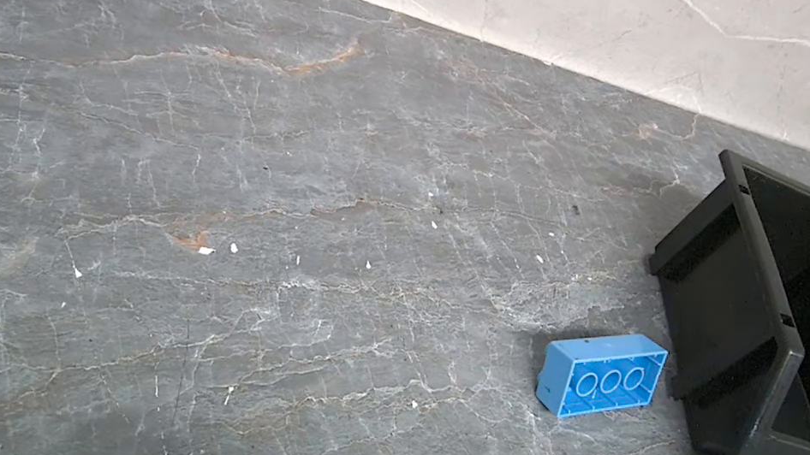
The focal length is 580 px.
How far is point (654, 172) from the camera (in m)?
0.465
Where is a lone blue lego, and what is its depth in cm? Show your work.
Pixel: (602, 376)
Endpoints: (537, 381), (664, 370)
Span in the image = sqrt((664 - 537)^2 + (381 - 370)^2) = 127 px
True span ≈ 7.0 cm
Distance from the camera = focal length * true span / span in the image = 580 * 7.0 / 127 = 32.0 cm
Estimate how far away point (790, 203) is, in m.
0.363
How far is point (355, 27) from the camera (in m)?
0.442
